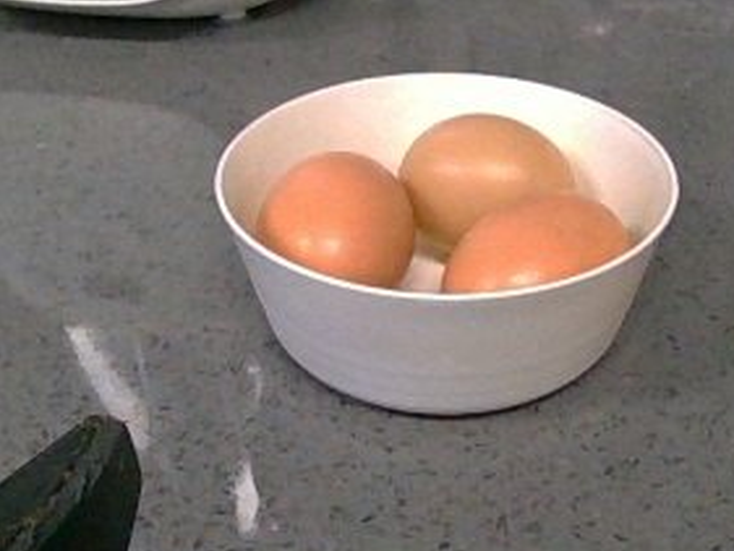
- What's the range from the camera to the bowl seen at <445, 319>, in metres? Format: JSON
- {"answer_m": 0.227}
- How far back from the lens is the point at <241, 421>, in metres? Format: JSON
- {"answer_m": 0.262}
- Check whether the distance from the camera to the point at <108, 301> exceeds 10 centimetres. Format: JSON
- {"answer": true}
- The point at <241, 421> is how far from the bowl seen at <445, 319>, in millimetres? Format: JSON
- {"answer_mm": 65}
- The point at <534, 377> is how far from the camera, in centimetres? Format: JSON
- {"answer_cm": 25.0}
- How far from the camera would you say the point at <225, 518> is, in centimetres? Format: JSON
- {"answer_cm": 23.6}
